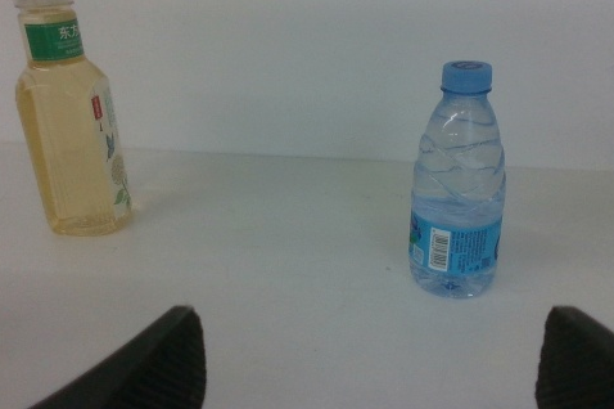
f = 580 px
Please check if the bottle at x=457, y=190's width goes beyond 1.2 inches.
yes
